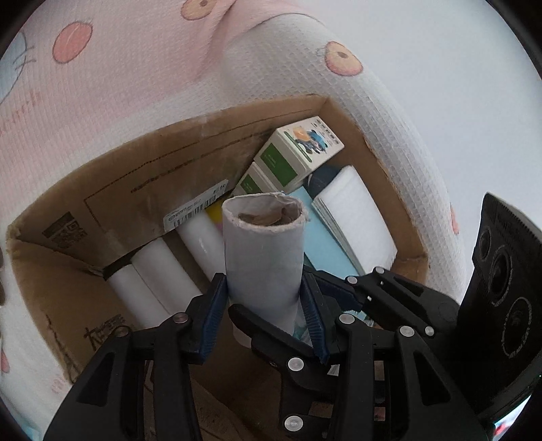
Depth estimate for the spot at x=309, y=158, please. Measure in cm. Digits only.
17.1

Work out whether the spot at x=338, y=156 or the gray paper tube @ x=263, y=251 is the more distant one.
spot at x=338, y=156

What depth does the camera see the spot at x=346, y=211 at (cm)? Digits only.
19.5

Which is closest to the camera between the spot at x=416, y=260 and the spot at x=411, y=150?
spot at x=411, y=150

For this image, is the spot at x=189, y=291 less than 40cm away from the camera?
Yes.

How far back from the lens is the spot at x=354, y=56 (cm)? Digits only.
18.0

